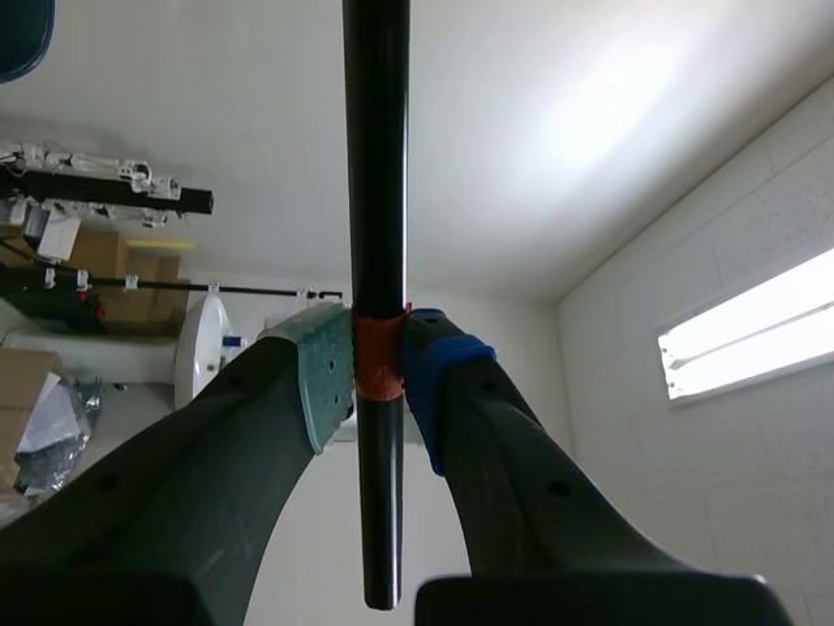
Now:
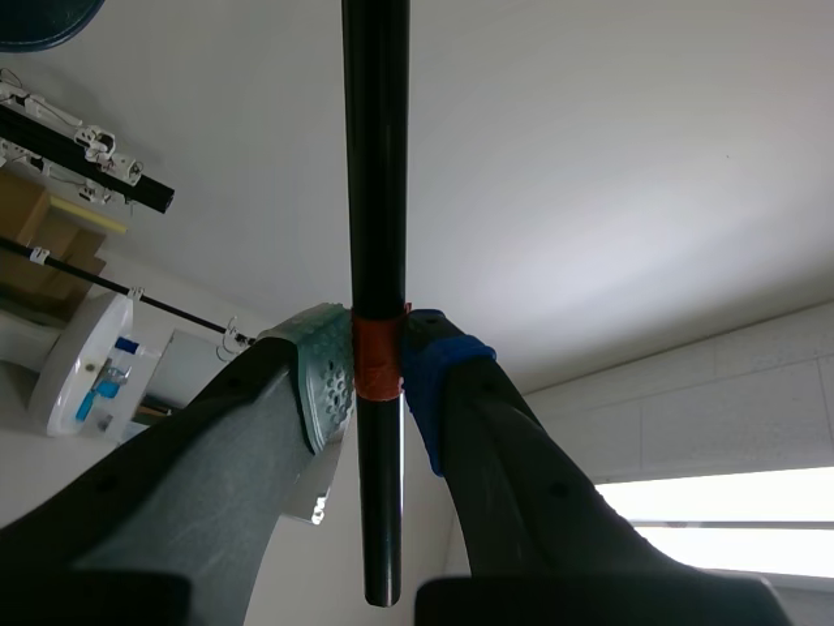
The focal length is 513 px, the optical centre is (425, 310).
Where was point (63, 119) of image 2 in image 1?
[103, 164]
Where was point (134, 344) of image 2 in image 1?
[238, 338]
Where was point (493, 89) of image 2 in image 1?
out of view
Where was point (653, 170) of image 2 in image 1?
out of view
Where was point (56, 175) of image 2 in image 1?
[120, 216]
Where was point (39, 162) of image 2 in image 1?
[104, 210]
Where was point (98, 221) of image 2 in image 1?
[168, 245]
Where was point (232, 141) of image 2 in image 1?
[238, 127]
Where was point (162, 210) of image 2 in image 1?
[209, 211]
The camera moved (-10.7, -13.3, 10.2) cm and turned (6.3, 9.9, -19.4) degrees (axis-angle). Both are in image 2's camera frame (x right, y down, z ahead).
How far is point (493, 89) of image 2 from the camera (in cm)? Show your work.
Match in image 1: out of view, so can't triangulate
Depth by eye ≈ 116.2 cm
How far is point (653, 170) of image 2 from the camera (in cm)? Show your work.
Match in image 1: out of view, so can't triangulate
Depth by eye ≈ 125.9 cm
